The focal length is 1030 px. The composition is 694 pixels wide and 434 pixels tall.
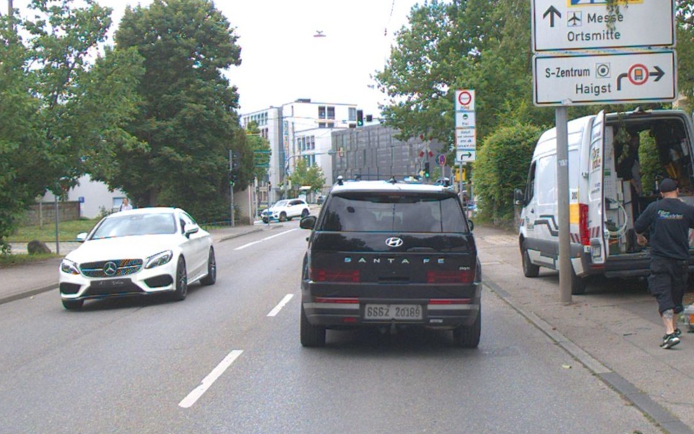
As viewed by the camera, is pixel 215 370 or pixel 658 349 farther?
pixel 658 349

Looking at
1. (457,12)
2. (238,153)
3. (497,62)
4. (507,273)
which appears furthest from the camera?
(238,153)

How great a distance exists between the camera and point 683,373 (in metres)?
8.79

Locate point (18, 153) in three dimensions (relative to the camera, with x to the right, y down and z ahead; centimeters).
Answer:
(-802, -148, 2555)

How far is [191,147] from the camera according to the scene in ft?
166

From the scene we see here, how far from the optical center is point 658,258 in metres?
10.3

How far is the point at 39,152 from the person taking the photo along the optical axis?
2587 cm

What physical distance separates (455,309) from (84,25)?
1962 centimetres

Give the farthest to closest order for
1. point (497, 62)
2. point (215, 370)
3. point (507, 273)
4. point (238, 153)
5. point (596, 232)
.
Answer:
point (238, 153), point (497, 62), point (507, 273), point (596, 232), point (215, 370)

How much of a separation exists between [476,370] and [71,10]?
2052 cm

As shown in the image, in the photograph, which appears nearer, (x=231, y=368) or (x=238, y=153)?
(x=231, y=368)

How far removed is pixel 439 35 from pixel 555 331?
44.2 meters

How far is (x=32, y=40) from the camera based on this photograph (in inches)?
1039

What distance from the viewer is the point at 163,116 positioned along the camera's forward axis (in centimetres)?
5313

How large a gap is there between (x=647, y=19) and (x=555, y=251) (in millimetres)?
4229

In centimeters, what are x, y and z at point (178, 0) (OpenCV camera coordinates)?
(-845, -1034, 5187)

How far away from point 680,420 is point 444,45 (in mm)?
46368

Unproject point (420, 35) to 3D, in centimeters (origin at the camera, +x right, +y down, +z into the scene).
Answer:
(378, -897, 5297)

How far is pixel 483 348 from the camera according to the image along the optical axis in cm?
1065

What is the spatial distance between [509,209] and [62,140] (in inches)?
822

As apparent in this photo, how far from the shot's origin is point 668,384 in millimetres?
8218

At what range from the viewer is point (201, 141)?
167ft

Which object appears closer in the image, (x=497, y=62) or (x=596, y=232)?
(x=596, y=232)
